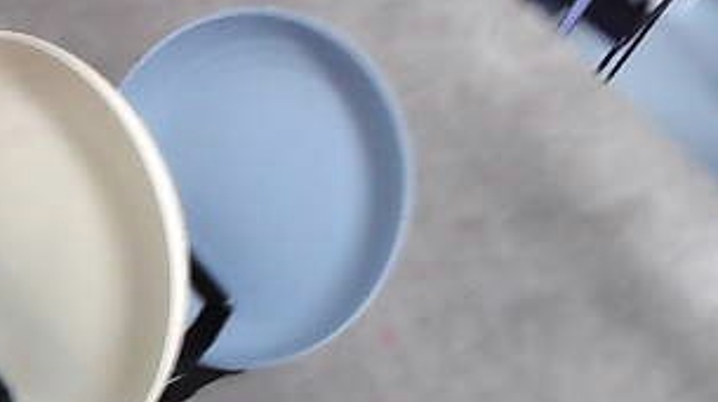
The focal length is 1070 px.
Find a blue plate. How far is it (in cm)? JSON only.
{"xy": [276, 125], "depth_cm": 59.7}
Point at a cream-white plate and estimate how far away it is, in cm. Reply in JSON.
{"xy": [20, 182], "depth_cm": 50.2}
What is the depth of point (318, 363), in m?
0.668
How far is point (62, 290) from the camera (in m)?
0.498
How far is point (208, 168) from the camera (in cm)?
61.1
